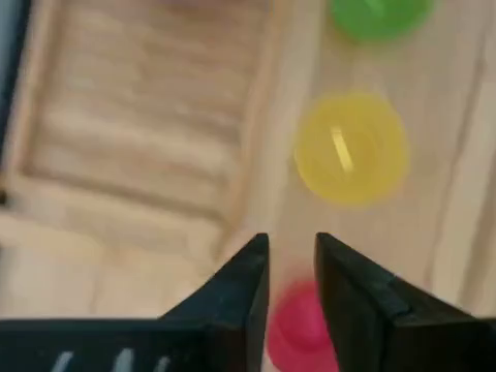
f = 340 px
[request] Could you work out how far sideways the hand has to go to line up with the yellow bowl at pixel (350, 148) in cm? A rough figure will do.
[reply] Right 9 cm
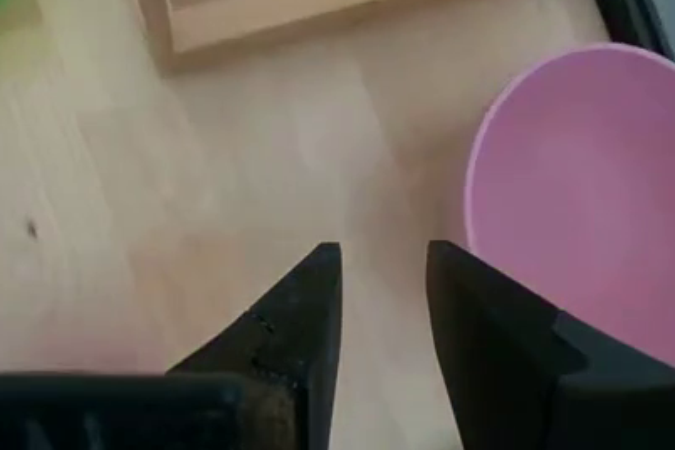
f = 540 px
[request] Could you work out how far sideways the hand has to go to line up with the pink plastic bowl at pixel (615, 200) in cm? A rough figure will do.
[reply] Right 15 cm
